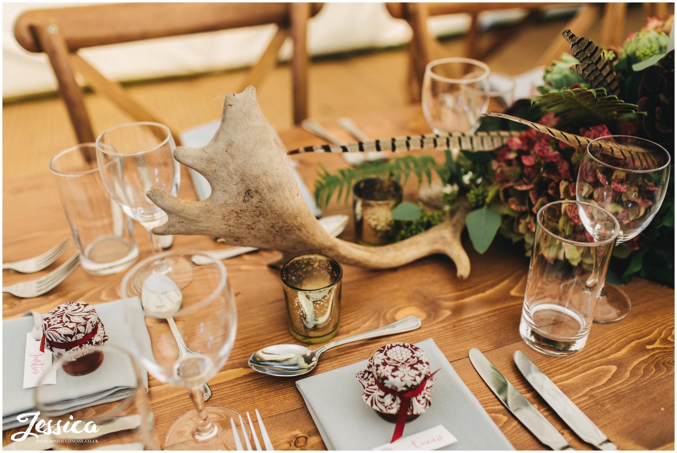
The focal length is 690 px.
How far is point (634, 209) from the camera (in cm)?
71.7
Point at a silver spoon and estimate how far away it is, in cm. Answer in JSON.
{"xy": [309, 357], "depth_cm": 70.2}
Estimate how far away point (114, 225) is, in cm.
86.6
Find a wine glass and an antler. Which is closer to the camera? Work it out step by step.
Wine glass: at (188, 342), depth ≈ 59.1 cm
Antler: at (277, 200), depth ≈ 73.4 cm
Depths: 59.1 < 73.4
Closer to the camera: wine glass
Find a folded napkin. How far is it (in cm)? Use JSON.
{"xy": [376, 432], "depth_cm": 63.4}
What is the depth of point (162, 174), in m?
0.792
